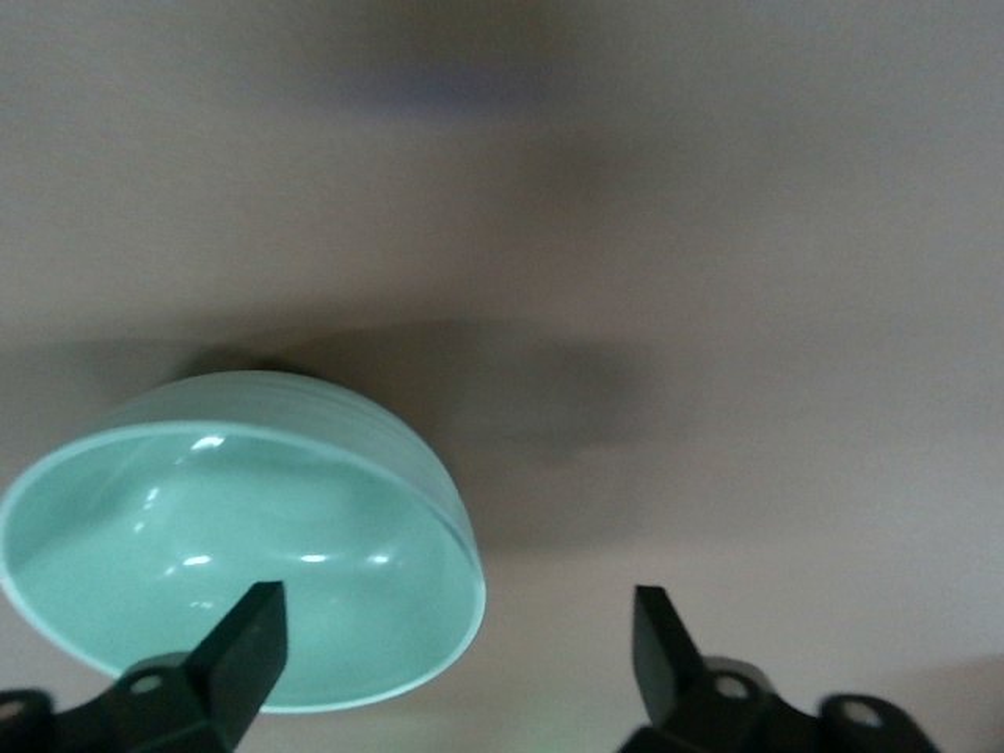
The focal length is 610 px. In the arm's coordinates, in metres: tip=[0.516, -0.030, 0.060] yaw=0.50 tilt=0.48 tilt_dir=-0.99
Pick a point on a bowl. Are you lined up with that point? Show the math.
Bowl: pixel (225, 482)
Spot straight below the gripper: (465, 556)
Error right in the picture ≈ -0.086 m
Error up in the picture ≈ -0.010 m (as if seen from straight overhead; perspective puts the point's pixel above the landing spot)
Picture right, in the arm's axes = (cos(yaw), sin(yaw)) = (cos(0.50), sin(0.50)) = (0.878, 0.479)
Picture up, in the arm's axes = (-sin(yaw), cos(yaw)) = (-0.479, 0.878)
Move = error right × picture right + error up × picture up = -0.086 × (0.878, 0.479) + (-0.010) × (-0.479, 0.878) = (-0.071, -0.050) m
New position = tip + move = (0.516, -0.030) + (-0.071, -0.050) = (0.445, -0.080) m
Distance to move = √((-0.071)² + (-0.050)²) = 0.087 m
Lined up (within 0.02 m)? 0.087 ≥ 0.02, so no
